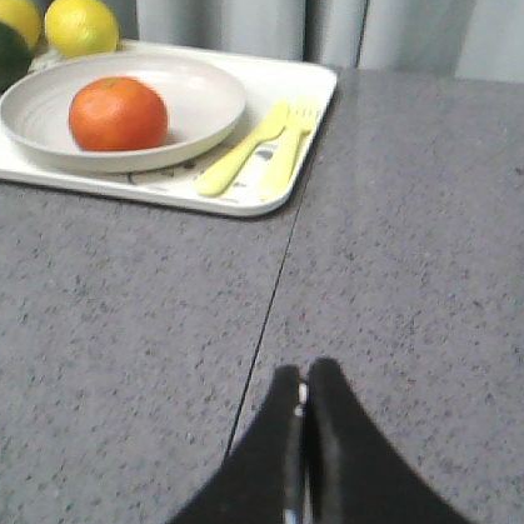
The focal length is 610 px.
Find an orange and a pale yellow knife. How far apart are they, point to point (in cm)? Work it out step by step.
Orange: pixel (119, 114), depth ≈ 44.7 cm
Pale yellow knife: pixel (215, 179), depth ≈ 46.6 cm
Offset across the image ≈ 8.0 cm
Depth offset = 46.6 - 44.7 = 1.9 cm
Straight-line distance = sqrt(offset across the image^2 + depth offset^2) = sqrt(8.0^2 + 1.9^2) = 8.2 cm
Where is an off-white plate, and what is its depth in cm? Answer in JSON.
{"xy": [201, 95], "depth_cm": 60.0}
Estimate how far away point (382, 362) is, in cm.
33.7
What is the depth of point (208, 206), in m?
0.435
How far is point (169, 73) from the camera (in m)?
0.614
